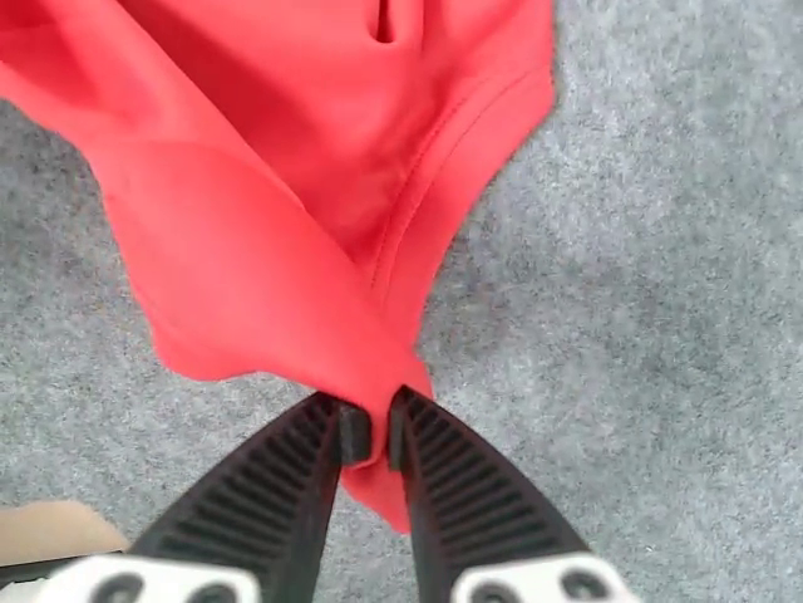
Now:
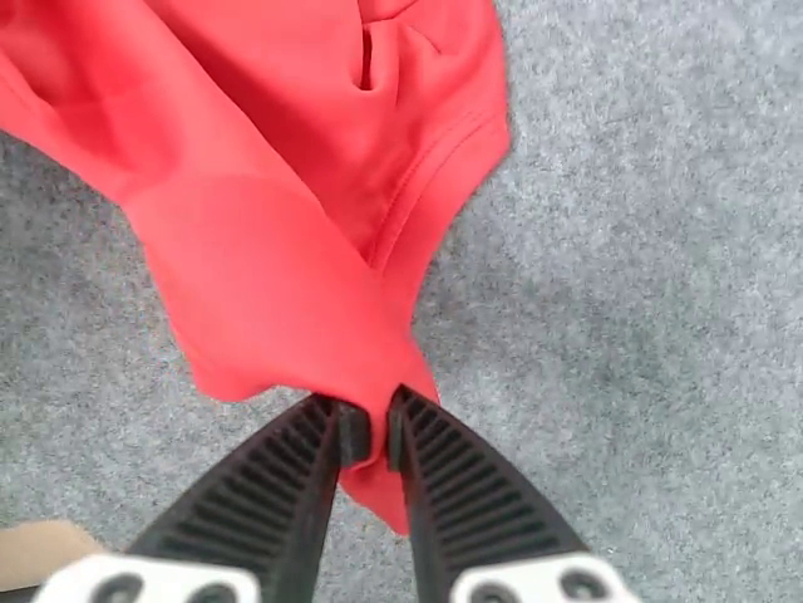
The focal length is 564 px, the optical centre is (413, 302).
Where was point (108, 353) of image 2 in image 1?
[107, 335]
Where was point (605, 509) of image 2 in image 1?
[646, 507]
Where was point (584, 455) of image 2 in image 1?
[625, 450]
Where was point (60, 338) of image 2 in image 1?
[56, 318]
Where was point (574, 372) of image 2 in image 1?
[618, 362]
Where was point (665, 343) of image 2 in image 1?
[728, 332]
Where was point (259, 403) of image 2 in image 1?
[268, 389]
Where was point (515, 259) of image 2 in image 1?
[556, 235]
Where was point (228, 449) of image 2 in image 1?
[238, 436]
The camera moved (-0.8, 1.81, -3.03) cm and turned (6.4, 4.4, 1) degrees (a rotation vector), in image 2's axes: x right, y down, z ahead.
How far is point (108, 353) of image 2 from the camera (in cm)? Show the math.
In image 1: (107, 335)
Lens distortion: small
Corrected for the turn = (107, 335) rotated by (-6.4, -4.4, -1) degrees = (45, 408)
Shift in x = 45 − 108 = -63 px
Pixels from centre = 45 − 413 = -368 px
Depth = (focal length × move right − pixels from centre × move ahead) / shift = (564 × (-0.8) − (-368) × (-3.03)) / (-63) = (-451.2 − 1115.04) / (-63) = -1566.24 / (-63) = 24.9 cm
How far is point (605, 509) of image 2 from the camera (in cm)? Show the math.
In image 1: (646, 507)
Lens distortion: small
Corrected for the turn = (646, 507) rotated by (-6.4, -4.4, -1) degrees = (611, 570)
Shift in y = 570 − 509 = 61 px
Pixels from centre = 570 − 302 = 268 px
Depth = (focal length × move down − pixels from centre × move ahead) / shift = (564 × 1.81 − 268 × (-3.03)) / 61 = (1020.84 − (-812.04)) / 61 = 1832.88 / 61 = 30.0 cm
